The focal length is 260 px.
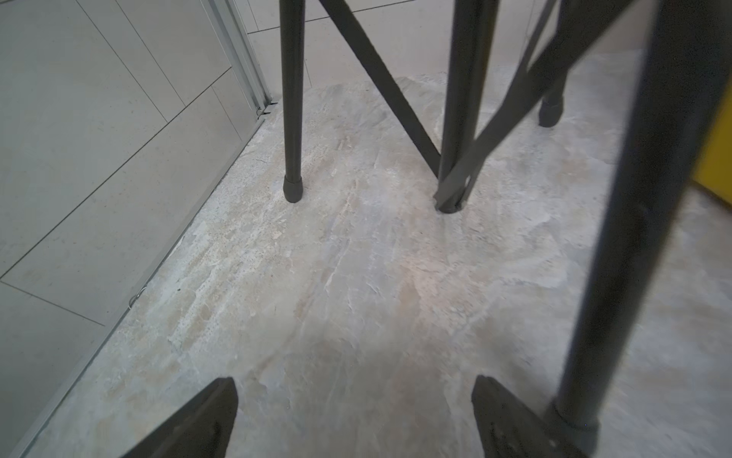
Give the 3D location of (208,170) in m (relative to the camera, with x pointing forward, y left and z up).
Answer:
(0.347, 0.199, 0.089)

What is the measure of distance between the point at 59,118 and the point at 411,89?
34.7cm

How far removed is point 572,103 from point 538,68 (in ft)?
0.78

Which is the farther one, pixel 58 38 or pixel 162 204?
pixel 162 204

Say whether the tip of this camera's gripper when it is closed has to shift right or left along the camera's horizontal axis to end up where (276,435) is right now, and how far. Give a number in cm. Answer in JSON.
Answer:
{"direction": "left", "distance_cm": 4.2}

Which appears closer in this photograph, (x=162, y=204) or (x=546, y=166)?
(x=546, y=166)

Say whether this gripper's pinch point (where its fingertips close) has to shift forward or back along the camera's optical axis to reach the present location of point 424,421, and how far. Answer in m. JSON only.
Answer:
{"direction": "forward", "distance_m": 0.032}

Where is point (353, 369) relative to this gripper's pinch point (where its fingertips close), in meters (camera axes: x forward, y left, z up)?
(0.053, 0.001, -0.020)

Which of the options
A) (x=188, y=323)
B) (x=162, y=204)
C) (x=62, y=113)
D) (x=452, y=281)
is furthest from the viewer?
(x=162, y=204)

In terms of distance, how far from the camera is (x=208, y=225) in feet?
0.83

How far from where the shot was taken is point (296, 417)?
0.14 metres

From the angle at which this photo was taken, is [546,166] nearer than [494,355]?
No

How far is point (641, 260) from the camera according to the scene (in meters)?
0.06

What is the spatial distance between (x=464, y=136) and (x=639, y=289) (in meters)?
0.10

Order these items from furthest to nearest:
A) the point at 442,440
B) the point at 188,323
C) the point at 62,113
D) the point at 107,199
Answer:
the point at 107,199 > the point at 62,113 > the point at 188,323 > the point at 442,440

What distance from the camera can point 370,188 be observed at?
23.5 cm

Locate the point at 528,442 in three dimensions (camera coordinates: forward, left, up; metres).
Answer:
(0.064, -0.043, -0.047)

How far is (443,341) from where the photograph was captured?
0.15 metres

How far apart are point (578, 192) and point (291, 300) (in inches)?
8.75

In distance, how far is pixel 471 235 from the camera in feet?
0.60

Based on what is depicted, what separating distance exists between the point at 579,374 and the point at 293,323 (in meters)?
0.15

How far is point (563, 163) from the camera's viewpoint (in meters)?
0.21

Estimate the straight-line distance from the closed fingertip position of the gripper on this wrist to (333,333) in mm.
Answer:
70

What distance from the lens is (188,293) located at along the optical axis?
20.8cm

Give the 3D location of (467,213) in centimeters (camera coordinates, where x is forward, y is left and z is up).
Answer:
(19.6, -8.6, 1.8)

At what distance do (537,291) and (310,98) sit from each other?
1.191 feet

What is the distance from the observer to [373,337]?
157mm
